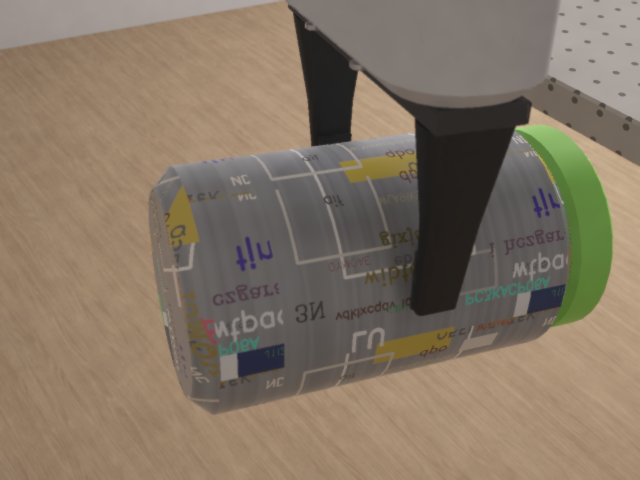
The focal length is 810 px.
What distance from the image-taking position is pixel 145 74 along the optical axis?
2.412 m

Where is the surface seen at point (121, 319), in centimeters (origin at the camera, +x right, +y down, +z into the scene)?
(-40.5, 16.2, 164.8)

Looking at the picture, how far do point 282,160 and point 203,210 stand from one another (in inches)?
1.24

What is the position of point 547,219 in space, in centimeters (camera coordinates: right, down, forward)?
(6.5, -0.6, 23.2)

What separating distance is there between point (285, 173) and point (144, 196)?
1788 mm

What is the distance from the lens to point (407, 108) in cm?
18.7

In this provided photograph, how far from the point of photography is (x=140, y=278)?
174.0 centimetres

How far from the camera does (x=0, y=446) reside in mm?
1416

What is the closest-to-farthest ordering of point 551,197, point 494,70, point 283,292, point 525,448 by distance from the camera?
point 494,70 < point 283,292 < point 551,197 < point 525,448

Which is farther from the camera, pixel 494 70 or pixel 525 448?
pixel 525 448

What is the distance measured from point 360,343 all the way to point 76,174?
6.307 ft

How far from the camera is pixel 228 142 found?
2136 millimetres

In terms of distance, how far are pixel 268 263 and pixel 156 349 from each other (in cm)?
142.8

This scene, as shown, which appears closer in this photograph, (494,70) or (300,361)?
(494,70)

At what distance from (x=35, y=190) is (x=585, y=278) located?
190.7 cm

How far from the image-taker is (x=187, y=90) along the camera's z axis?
234.0cm

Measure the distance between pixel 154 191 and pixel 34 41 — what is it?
2.561 m

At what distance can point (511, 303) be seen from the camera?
0.233 metres

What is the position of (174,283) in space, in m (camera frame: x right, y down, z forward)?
(-0.039, 0.012, 0.218)

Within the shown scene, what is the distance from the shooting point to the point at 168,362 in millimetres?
1561

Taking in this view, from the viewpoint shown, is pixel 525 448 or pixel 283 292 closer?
pixel 283 292

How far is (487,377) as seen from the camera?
1531 millimetres

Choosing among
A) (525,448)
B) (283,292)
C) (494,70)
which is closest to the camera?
(494,70)
